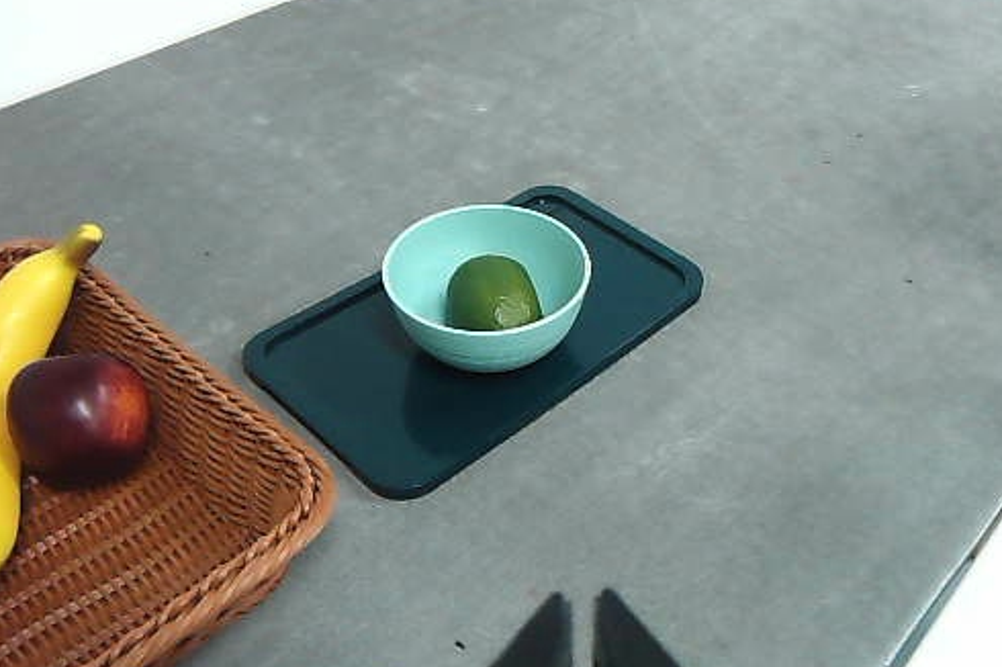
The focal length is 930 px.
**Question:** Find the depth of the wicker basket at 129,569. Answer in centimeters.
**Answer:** 44.9 cm.

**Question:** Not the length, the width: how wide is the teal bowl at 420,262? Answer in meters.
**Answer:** 0.116 m.

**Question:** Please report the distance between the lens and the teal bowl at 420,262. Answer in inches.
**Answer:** 22.2 in.

